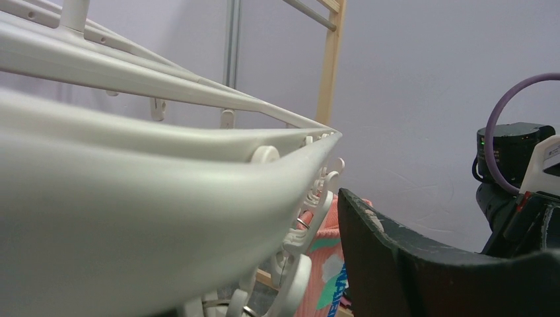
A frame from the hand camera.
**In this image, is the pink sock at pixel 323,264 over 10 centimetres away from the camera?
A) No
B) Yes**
B

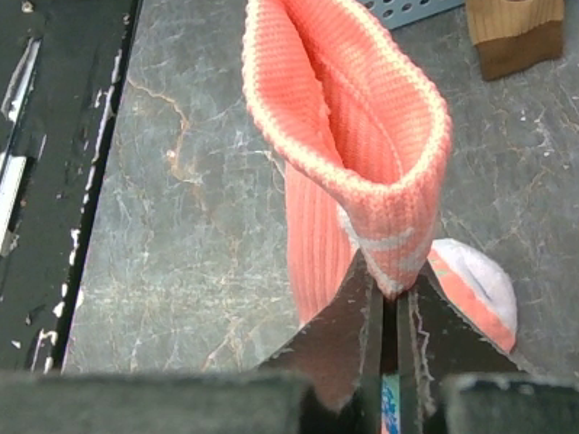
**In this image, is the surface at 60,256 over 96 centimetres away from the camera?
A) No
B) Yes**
A

